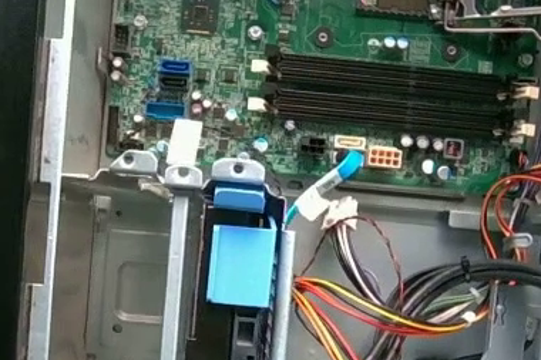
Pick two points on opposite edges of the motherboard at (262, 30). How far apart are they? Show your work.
Physical size ≈ 24.4 cm
Edge pixels: (114, 19), (536, 51)
Size in the image = √((536 − 114)² + (51 − 19)²) = 423 px
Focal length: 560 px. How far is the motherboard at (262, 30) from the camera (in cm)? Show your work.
Distance = focal length × physical size ÷ size in the image = 560 × 24.4 ÷ 423 = 32.3 cm
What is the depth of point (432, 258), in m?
0.343
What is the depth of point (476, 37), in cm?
32.4
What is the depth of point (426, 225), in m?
0.341
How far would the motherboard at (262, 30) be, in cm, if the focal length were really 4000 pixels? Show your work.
Distance = focal length × physical size ÷ size in the image = 4000 × 24.4 ÷ 423 = 230.7 cm
